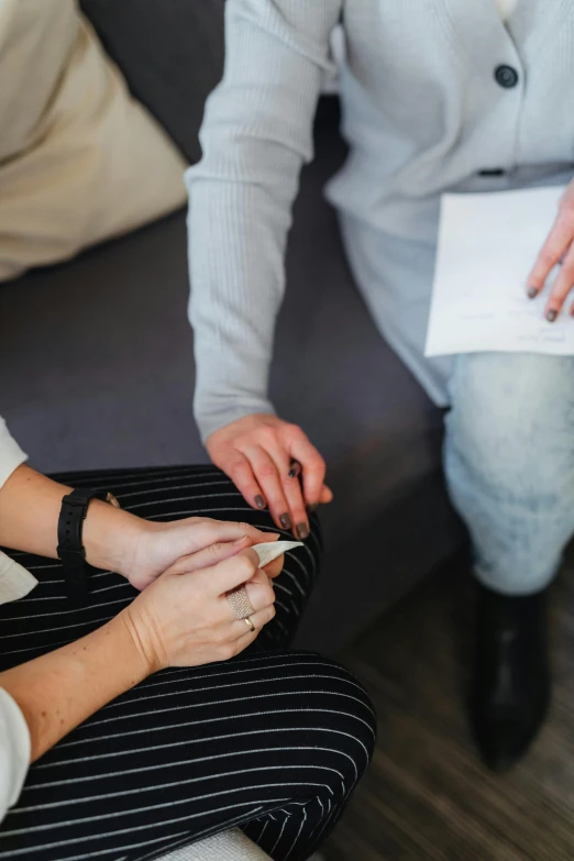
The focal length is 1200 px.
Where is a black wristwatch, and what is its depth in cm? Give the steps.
Position in the image: (74, 540)
Edges: (70, 600), (81, 487)
Size in pixels = √((81 − 70)² + (600 − 487)²) = 114 px
Real size ≈ 9.5 cm
Depth = focal length × real size / size in pixels = 1200 × 9.5 / 114 = 100.0 cm
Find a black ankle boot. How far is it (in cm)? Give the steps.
Position in the image: (508, 674)
Edges: (504, 769), (515, 597)
Size in pixels = √((515 − 504)² + (769 − 597)²) = 172 px
Real size ≈ 18.9 cm
Depth = focal length × real size / size in pixels = 1200 × 18.9 / 172 = 131.9 cm
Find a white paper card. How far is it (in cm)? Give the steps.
Position in the image: (495, 275)
Edges: (490, 350), (499, 194)
Size in pixels = √((499 − 490)² + (350 − 194)²) = 156 px
Real size ≈ 15.0 cm
Depth = focal length × real size / size in pixels = 1200 × 15.0 / 156 = 115.4 cm
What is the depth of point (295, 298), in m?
1.33
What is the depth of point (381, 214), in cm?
125.7
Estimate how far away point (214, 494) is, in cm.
106.8
